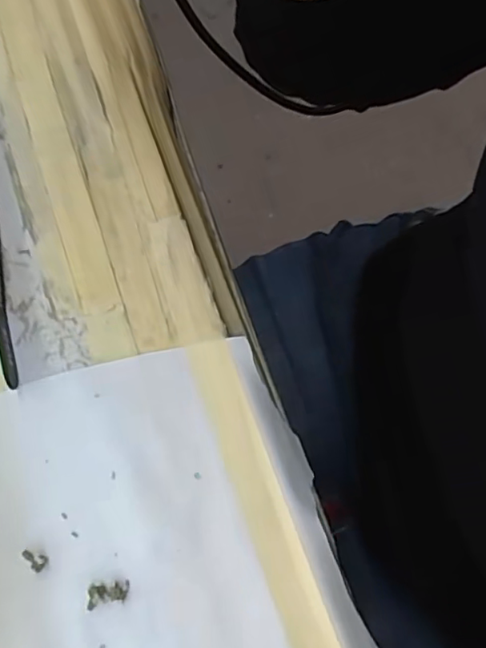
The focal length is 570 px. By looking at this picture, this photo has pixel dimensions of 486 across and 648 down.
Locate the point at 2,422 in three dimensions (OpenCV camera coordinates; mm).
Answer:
(-82, 34, 192)

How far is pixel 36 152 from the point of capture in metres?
0.220

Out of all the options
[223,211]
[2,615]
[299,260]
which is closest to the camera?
[2,615]

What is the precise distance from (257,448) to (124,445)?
0.148 ft

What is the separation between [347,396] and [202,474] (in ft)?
0.643

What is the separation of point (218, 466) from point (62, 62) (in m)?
0.170

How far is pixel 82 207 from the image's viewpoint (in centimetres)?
21.5

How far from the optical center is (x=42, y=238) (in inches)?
8.37

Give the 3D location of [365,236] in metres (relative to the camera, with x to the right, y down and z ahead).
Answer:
(0.091, -0.065, 0.422)

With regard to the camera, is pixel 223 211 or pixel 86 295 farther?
pixel 223 211

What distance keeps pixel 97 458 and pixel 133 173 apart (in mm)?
109

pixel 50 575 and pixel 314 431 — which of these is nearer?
pixel 50 575

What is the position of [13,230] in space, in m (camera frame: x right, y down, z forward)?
(-0.088, -0.036, 0.213)

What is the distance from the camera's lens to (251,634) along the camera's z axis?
0.176 metres

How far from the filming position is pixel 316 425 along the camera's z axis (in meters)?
0.367

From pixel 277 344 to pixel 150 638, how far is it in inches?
9.03

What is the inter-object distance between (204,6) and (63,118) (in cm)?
137.3

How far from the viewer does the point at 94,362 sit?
200 mm

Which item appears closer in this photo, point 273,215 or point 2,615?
point 2,615

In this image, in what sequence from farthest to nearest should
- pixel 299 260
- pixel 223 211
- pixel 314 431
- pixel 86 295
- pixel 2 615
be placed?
1. pixel 223 211
2. pixel 299 260
3. pixel 314 431
4. pixel 86 295
5. pixel 2 615

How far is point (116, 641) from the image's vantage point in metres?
0.174

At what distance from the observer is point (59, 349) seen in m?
0.201

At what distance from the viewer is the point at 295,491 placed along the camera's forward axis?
0.190m
